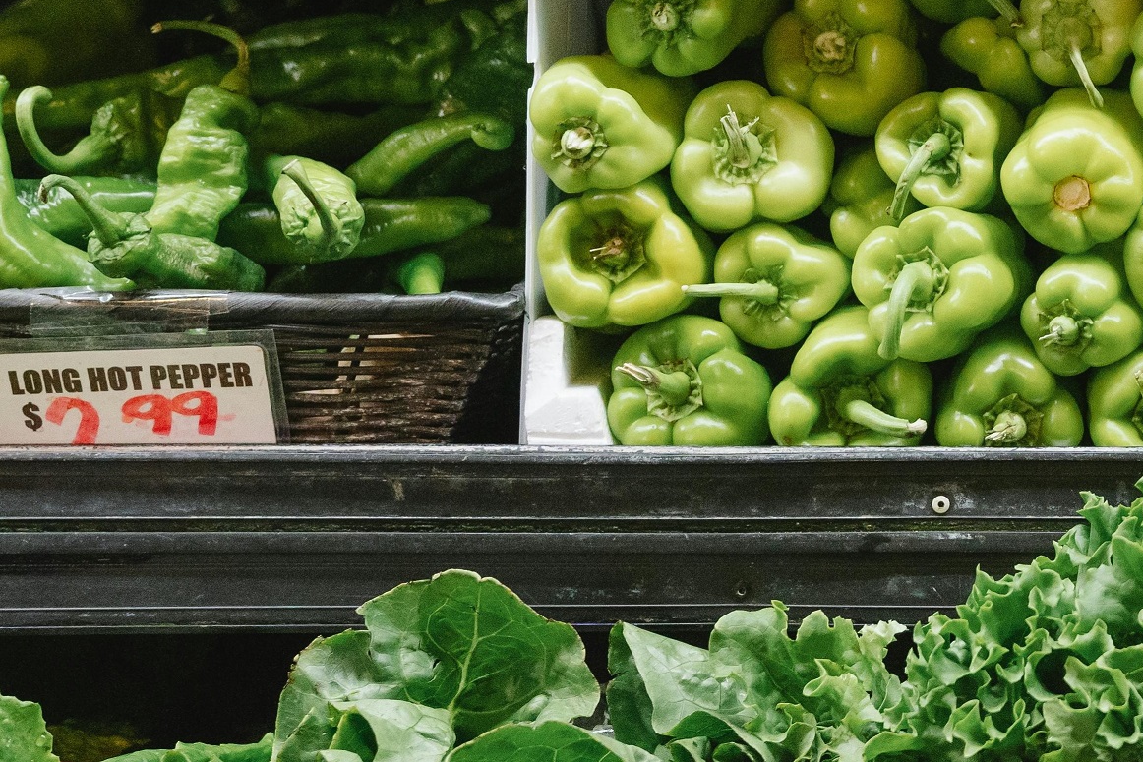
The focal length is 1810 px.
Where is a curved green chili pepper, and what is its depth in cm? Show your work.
Position in the image: (425, 147)
Endpoints: (348, 176), (507, 122)
Size in pixels = √((507 - 348)² + (176 - 122)²) = 168 px
Real size ≈ 9.6 cm
Depth = focal length × real size / size in pixels = 1810 × 9.6 / 168 = 103.4 cm
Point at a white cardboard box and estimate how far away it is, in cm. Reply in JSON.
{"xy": [556, 37], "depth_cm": 98.7}
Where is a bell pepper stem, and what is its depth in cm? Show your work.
Position in the image: (901, 303)
Endpoints: (881, 356), (920, 263)
Size in pixels = √((920 - 881)² + (356 - 263)²) = 101 px
Real size ≈ 4.9 cm
Depth = focal length × real size / size in pixels = 1810 × 4.9 / 101 = 87.8 cm
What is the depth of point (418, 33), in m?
1.08
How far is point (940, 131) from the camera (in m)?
0.94
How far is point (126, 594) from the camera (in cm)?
86.1
